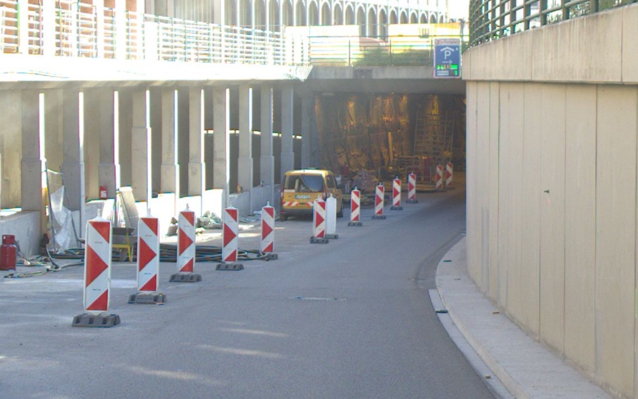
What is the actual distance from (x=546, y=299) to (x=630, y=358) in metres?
5.90

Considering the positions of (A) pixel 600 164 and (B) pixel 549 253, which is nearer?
(A) pixel 600 164

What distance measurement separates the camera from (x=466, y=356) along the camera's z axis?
18840 millimetres

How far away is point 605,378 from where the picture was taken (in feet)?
49.5

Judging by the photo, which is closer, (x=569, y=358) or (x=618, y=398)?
(x=618, y=398)

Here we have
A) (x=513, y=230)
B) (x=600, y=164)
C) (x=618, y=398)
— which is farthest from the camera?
(x=513, y=230)

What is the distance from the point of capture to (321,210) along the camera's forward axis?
6794 centimetres

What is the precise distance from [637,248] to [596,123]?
2.46 meters

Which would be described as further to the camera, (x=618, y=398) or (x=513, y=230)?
(x=513, y=230)

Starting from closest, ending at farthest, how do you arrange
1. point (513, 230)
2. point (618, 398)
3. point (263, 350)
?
1. point (618, 398)
2. point (263, 350)
3. point (513, 230)

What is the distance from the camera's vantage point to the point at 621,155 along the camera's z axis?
46.7 feet

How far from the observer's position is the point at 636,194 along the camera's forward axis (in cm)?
1346

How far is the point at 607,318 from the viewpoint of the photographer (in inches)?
586

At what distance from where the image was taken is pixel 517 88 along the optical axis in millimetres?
24611

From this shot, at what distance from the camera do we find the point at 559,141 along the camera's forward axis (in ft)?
60.4

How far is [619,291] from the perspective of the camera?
14.3m

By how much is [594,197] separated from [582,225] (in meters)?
1.05

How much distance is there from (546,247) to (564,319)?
5.45 feet

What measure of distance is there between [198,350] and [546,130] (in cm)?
423

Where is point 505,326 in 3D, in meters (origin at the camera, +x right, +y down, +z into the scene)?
(2.05, 1.38, 21.66)

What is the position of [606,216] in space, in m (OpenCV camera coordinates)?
(2.19, 0.13, 15.04)

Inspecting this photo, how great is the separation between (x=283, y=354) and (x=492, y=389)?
370 cm

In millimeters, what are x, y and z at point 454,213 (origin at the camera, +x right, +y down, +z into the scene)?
(5043, 511, 73387)
